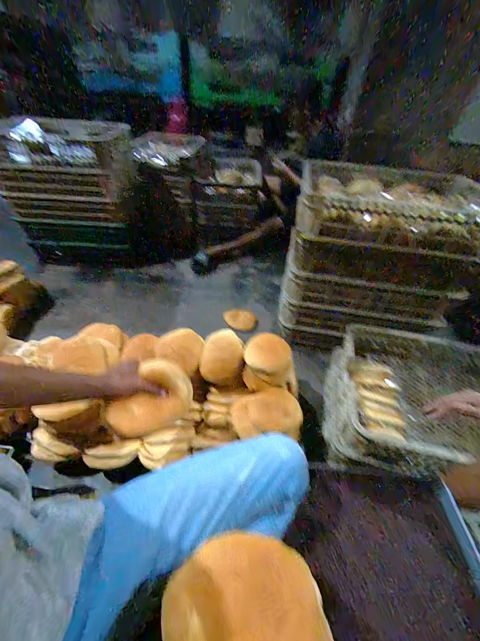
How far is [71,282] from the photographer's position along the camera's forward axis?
1272mm

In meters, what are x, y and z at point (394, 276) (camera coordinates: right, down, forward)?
(0.522, -0.149, 0.898)

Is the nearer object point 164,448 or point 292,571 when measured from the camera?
point 292,571

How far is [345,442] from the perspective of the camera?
0.791 m

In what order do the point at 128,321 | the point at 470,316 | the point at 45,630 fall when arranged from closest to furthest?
the point at 45,630 → the point at 470,316 → the point at 128,321

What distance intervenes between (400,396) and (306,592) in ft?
2.252

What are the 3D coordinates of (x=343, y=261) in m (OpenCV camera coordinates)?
(0.354, -0.204, 0.914)

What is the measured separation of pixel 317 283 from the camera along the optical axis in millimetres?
986

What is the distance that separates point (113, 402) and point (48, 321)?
41.99 inches

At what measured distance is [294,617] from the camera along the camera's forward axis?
0.895 ft

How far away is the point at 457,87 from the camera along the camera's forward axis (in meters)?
0.743

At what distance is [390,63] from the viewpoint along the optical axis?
25.84 inches

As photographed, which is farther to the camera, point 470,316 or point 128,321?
point 128,321

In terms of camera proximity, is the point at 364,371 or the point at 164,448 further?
the point at 364,371

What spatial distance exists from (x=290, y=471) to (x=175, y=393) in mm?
281

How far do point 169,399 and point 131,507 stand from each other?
0.662 feet

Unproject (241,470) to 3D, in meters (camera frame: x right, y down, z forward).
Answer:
(0.002, 0.246, 0.438)

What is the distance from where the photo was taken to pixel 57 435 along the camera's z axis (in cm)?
73.6

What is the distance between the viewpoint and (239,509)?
414mm

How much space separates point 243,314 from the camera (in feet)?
4.296

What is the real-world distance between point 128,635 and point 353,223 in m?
0.974

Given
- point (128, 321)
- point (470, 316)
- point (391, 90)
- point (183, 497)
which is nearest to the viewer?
point (183, 497)

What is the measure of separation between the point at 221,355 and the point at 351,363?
1.383ft
